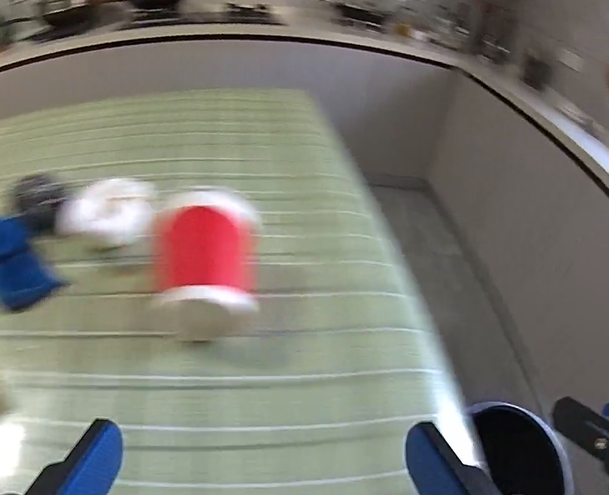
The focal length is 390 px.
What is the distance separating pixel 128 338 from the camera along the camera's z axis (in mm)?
235

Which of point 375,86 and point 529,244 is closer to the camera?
point 529,244

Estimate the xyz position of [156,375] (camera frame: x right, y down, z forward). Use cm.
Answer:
(-9.2, 7.8, 21.8)

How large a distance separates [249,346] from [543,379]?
1.395m

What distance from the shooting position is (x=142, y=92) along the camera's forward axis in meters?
1.523

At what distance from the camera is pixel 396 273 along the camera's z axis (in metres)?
0.326

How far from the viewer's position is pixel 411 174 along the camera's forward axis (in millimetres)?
2089

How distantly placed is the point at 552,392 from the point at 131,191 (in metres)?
1.454

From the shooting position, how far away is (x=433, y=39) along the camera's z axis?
189.7 cm

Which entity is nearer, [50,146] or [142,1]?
[50,146]

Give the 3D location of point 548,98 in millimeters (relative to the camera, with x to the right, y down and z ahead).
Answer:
(1268, -829, 1619)

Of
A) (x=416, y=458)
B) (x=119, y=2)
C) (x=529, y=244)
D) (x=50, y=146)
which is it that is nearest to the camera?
(x=416, y=458)

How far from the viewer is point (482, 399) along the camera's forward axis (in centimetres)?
122.0

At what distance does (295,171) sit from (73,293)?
10.16 inches

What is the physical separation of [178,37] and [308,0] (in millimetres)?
831

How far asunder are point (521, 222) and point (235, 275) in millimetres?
1455

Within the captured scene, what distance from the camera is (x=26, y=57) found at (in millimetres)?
1257

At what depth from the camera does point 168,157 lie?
418mm

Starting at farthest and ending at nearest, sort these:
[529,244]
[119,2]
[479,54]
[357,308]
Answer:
1. [479,54]
2. [119,2]
3. [529,244]
4. [357,308]

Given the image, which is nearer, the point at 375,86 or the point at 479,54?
the point at 375,86

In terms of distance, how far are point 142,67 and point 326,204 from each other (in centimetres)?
148.0

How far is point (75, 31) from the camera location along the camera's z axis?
55.24 inches

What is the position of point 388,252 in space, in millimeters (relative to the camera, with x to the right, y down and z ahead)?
(76, 3, 346)
